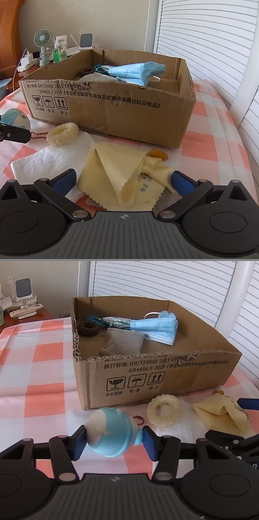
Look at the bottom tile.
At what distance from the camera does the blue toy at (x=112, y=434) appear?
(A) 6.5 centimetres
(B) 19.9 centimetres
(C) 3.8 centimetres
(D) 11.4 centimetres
D
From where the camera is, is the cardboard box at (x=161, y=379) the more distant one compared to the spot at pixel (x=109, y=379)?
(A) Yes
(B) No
A
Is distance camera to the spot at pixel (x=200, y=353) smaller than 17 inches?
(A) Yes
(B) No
A
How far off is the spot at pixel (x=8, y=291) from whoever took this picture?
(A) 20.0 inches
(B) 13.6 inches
A
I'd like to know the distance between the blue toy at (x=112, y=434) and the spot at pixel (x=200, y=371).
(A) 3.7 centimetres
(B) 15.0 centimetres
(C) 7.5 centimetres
B
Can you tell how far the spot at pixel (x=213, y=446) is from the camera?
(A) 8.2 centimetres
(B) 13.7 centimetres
A
